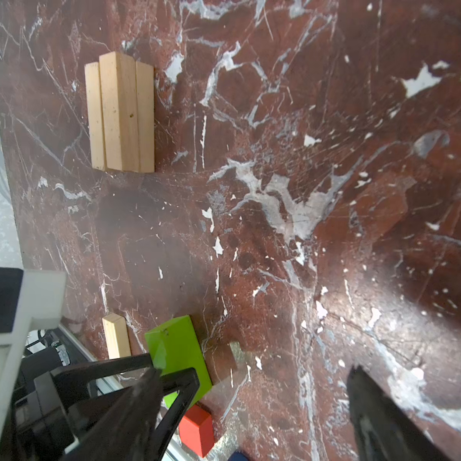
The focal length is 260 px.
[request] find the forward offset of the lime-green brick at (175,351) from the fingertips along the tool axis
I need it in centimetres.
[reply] 8.9 cm.
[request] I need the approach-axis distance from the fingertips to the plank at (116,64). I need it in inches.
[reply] 5.8 in.
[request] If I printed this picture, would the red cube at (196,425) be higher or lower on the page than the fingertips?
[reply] Lower.
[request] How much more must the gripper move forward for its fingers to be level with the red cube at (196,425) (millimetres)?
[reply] 68 mm.
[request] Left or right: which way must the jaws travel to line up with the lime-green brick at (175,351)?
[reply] Left.
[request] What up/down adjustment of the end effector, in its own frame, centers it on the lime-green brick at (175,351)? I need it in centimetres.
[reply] Down by 9.1 cm.
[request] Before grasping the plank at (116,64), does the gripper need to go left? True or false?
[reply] True.
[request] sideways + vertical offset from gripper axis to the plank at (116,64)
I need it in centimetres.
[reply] Left by 9.1 cm; up by 10.4 cm.
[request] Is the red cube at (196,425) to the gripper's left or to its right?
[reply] Left.
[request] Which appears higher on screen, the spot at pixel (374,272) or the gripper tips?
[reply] The spot at pixel (374,272).
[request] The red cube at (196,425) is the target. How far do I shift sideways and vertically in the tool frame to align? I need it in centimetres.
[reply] Left by 4.6 cm; down by 15.0 cm.
